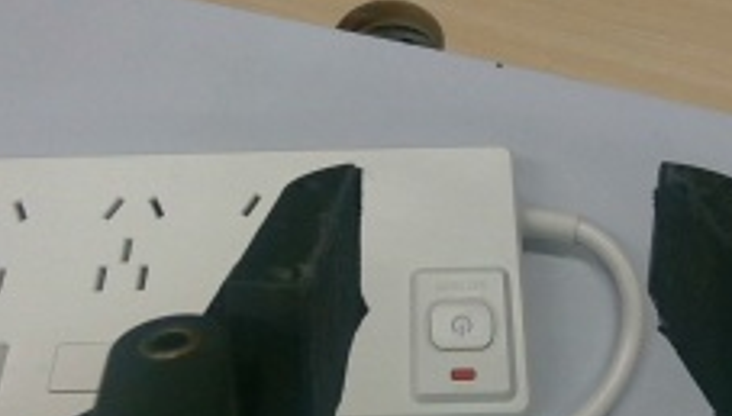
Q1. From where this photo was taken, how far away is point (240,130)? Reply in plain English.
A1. Relative to the camera, point (240,130) sits at a depth of 10.6 in.

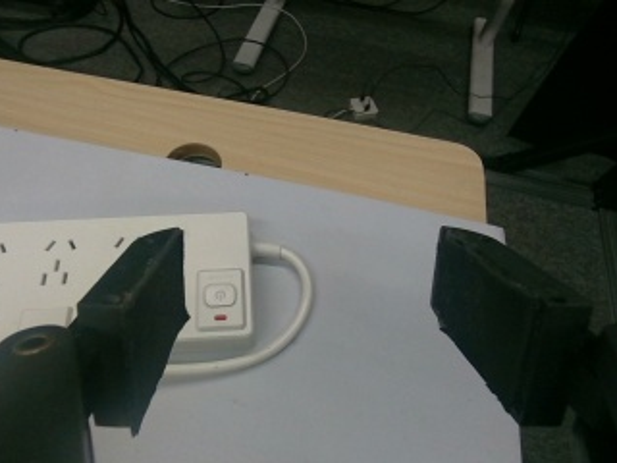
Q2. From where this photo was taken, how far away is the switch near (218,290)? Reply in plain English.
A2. Relative to the camera, the switch near (218,290) sits at a depth of 9.7 in.

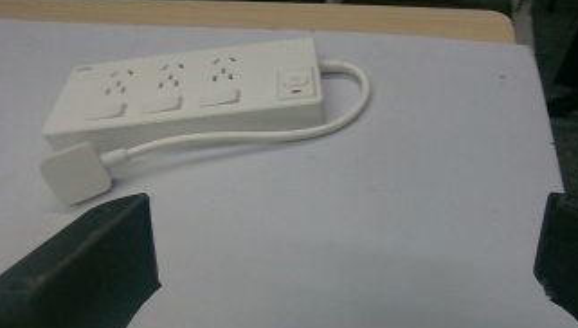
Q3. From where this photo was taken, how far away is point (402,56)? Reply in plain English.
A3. Relative to the camera, point (402,56) sits at a depth of 13.7 in.

